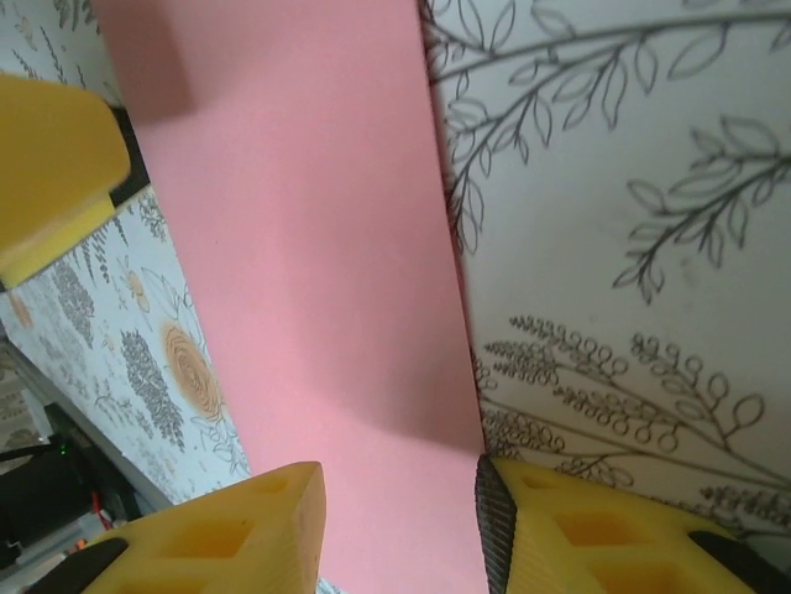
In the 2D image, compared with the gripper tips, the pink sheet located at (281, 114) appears higher.
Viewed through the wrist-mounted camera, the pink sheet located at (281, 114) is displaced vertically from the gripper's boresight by 6.4 cm up.
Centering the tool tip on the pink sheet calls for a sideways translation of 2.4 cm to the left.
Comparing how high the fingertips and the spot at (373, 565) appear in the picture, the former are higher.
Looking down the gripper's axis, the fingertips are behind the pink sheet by 3.0 cm.
